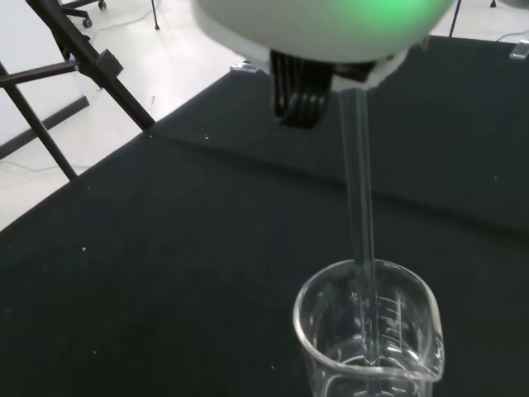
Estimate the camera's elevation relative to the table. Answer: 29.3 centimetres
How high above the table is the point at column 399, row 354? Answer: 3.1 centimetres
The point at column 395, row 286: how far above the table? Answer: 8.4 centimetres
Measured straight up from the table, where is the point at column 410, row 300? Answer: 8.2 centimetres
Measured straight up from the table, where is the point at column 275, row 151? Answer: 0.0 centimetres
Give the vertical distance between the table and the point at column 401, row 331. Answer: 5.0 centimetres
